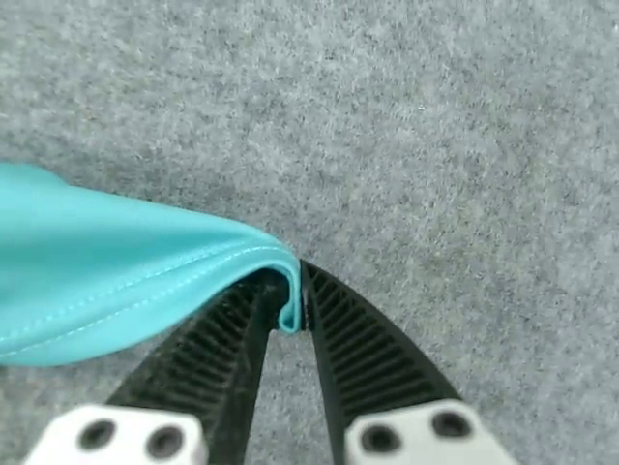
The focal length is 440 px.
(1) If I'm looking through this camera, how far away is pixel (486, 421)?
A. 0.33 meters B. 0.18 meters C. 0.61 meters
Solution: B
(2) Now determine: pixel (185, 158) or pixel (512, 138), which is farther from the camera?
A. pixel (512, 138) B. pixel (185, 158)
Solution: A
(3) What's the z-distance of pixel (515, 284) from the camera?
A. 0.18 meters B. 0.10 meters
Solution: A
(4) I'm trying to figure out if pixel (342, 308) or pixel (451, 115) is closer to the camera. Which?
A. pixel (451, 115) B. pixel (342, 308)
Solution: B
